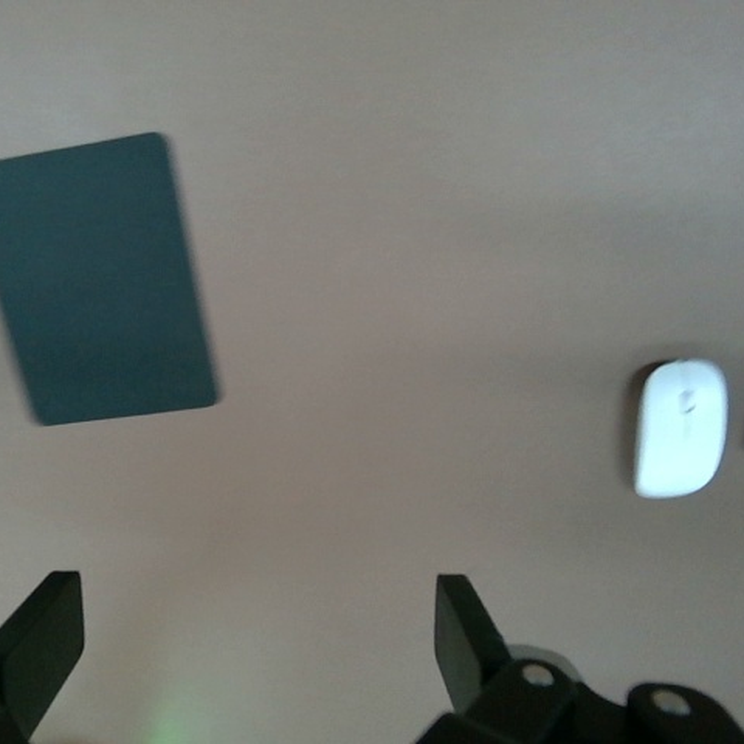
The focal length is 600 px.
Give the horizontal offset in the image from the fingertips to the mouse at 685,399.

Right: 29.7 cm

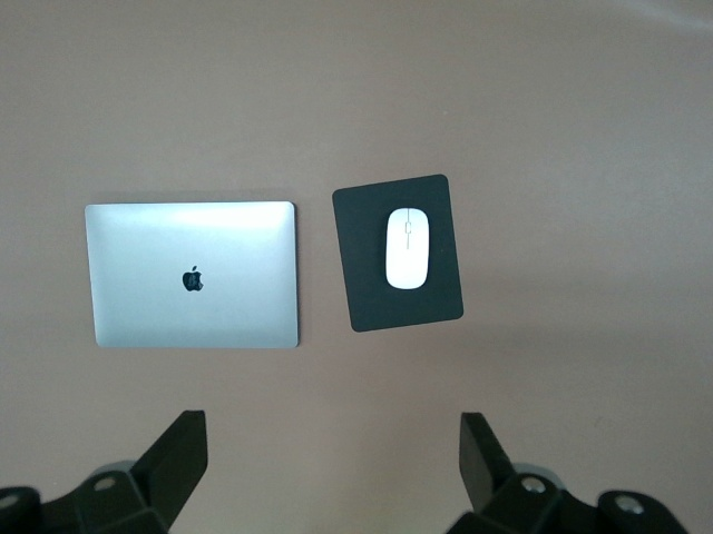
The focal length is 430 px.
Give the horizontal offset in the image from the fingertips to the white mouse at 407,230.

Right: 7.4 cm

